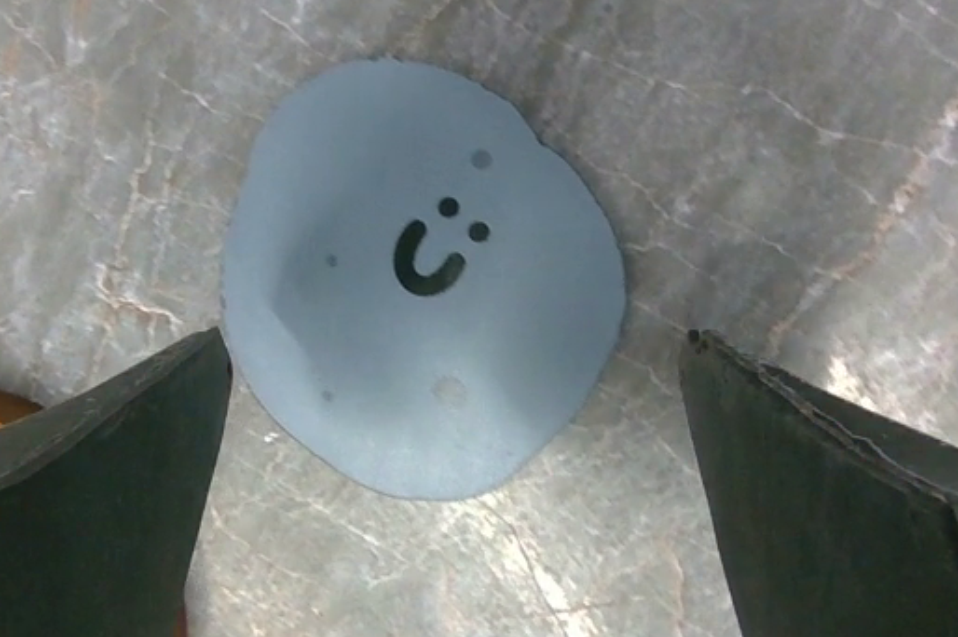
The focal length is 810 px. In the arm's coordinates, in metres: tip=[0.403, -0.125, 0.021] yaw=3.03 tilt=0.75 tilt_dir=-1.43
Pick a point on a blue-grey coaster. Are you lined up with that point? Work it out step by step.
Blue-grey coaster: pixel (422, 263)
Where the gripper would land if lowered vertically: (465, 330)
Gap right in the picture ≈ -0.010 m
Gap up in the picture ≈ 0.013 m
Picture right, in the arm's axes = (cos(yaw), sin(yaw)) = (cos(3.03), sin(3.03)) = (-0.994, 0.111)
Picture up, in the arm's axes = (-sin(yaw), cos(yaw)) = (-0.111, -0.994)
Move = gap right × picture right + gap up × picture up = -0.010 × (-0.994, 0.111) + 0.013 × (-0.111, -0.994) = (0.008, -0.014) m
Target = tip + move = (0.403, -0.125) + (0.008, -0.014) = (0.411, -0.139) m
Length of the move = √(0.008² + (-0.014)²) = 0.016 m
Lined up (within 0.02 m)? 0.016 < 0.02, so yes
